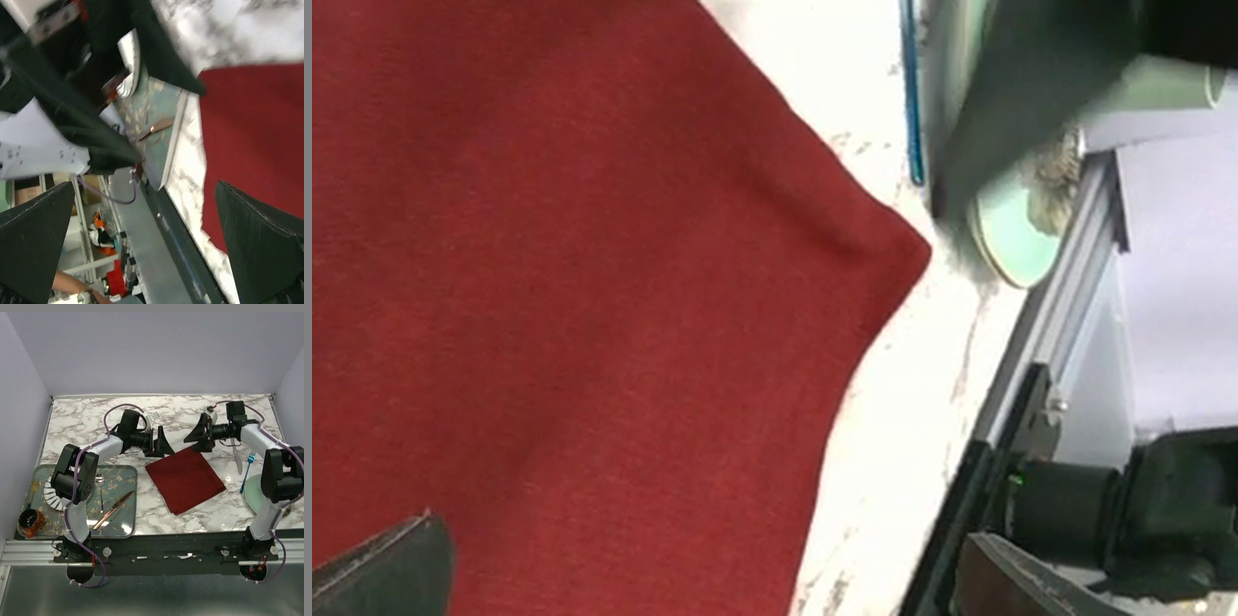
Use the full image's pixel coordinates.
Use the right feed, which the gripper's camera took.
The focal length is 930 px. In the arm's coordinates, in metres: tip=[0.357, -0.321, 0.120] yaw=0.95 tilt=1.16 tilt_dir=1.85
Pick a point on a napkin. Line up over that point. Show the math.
Napkin: at (516, 380)
Where the gripper would land: (351, 505)
Gap right in the image ≈ 0.048 m
Gap up in the image ≈ 0.027 m
Image right, in the arm's axes = (cos(yaw), sin(yaw)) = (cos(0.95), sin(0.95)) = (0.582, 0.813)
Image up, in the arm's axes = (-sin(yaw), cos(yaw)) = (-0.813, 0.582)
Move = gap right * image right + gap up * image up = 0.048 * (0.582, 0.813) + 0.027 * (-0.813, 0.582) = (0.006, 0.055) m
Target = tip + move = (0.357, -0.321) + (0.006, 0.055) = (0.363, -0.266) m
Length of the move = sqrt(0.006^2 + 0.055^2) = 0.055 m
Already lined up (within 0.02 m)? 0.055 >= 0.02, so no
